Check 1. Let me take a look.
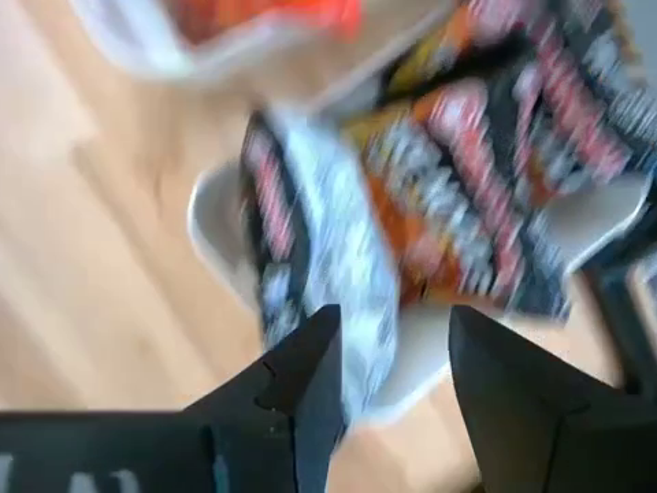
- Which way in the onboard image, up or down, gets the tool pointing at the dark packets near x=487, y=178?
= up
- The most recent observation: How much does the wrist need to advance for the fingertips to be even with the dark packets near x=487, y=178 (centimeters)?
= 10.0
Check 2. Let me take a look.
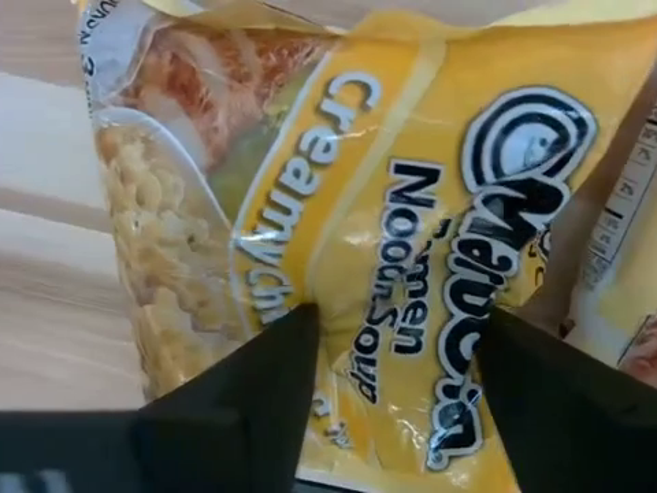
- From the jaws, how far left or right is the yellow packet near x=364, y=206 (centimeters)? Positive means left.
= 0.9
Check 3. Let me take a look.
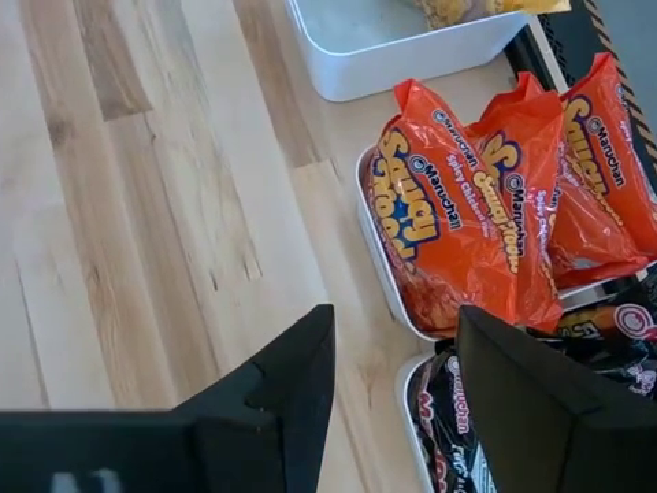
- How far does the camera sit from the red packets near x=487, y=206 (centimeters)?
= 22.9
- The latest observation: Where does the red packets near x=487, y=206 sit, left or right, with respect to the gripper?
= right
